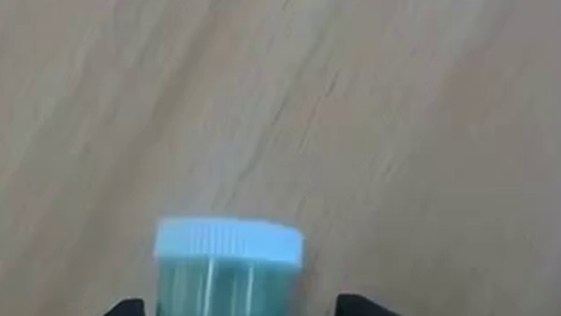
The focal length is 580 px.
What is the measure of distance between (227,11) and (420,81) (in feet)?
0.15

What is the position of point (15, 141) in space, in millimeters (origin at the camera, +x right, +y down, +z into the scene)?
(-65, -4, 134)

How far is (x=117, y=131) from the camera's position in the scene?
5.18 inches

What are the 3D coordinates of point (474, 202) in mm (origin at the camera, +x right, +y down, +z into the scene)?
(36, 9, 118)

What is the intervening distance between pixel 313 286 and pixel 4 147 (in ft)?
0.27

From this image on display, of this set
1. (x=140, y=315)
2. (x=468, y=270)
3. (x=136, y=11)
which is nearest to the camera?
(x=140, y=315)

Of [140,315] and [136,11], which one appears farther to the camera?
[136,11]

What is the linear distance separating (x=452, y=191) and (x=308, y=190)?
28 mm

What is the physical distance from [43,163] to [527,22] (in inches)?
4.26

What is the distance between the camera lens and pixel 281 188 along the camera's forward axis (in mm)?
123

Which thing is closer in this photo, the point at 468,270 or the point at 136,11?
the point at 468,270

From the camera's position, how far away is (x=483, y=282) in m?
0.11

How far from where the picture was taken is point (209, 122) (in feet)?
0.42

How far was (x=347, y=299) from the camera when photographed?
0.349ft

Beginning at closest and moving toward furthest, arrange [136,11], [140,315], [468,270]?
[140,315]
[468,270]
[136,11]

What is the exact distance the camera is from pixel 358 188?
0.12 m

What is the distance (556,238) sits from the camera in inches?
4.51

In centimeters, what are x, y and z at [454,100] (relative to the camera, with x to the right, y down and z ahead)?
(3.4, -1.1, 12.5)

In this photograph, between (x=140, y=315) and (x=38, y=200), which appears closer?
(x=140, y=315)

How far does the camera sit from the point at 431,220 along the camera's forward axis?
118mm

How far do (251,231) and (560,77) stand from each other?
68 mm

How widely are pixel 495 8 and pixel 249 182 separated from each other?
62 millimetres

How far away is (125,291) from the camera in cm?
11.9
